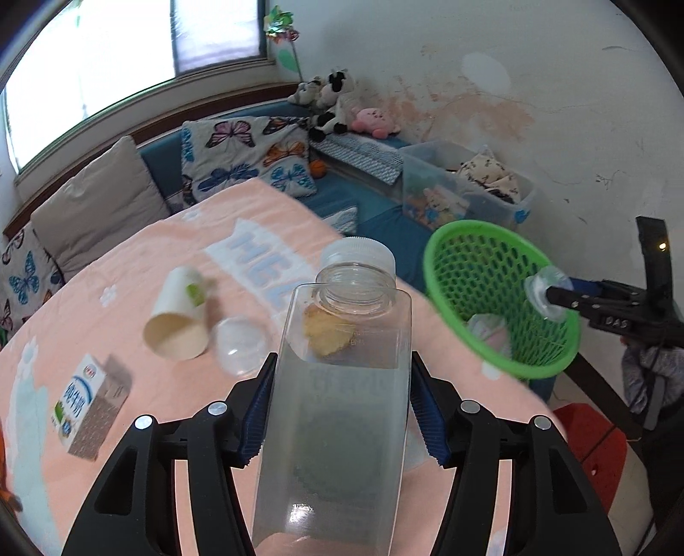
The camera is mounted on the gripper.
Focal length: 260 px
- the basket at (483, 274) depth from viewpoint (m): 0.442
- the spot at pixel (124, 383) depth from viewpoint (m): 0.207
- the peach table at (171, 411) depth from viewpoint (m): 0.198
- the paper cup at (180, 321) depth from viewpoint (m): 0.204
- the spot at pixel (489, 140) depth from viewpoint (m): 0.736
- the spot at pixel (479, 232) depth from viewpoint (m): 0.390
